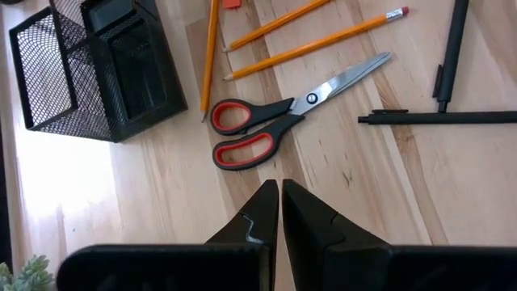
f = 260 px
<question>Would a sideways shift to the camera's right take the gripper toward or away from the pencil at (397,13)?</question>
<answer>toward</answer>
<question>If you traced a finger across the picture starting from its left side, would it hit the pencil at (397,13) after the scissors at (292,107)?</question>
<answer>yes</answer>
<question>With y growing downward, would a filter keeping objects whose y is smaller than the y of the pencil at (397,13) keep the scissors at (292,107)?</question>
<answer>no</answer>
